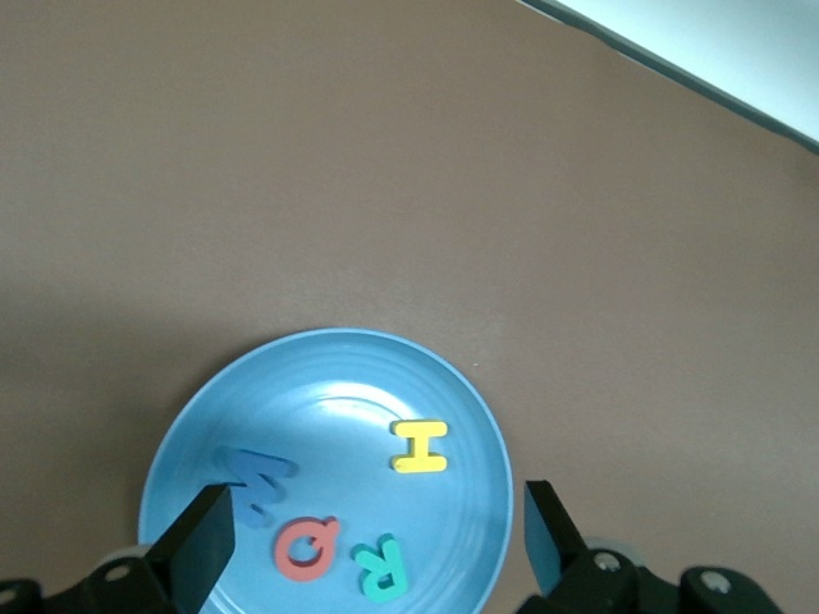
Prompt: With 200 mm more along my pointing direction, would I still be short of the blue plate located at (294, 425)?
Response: no

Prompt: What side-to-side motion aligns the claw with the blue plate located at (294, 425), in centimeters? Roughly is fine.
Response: left by 5 cm

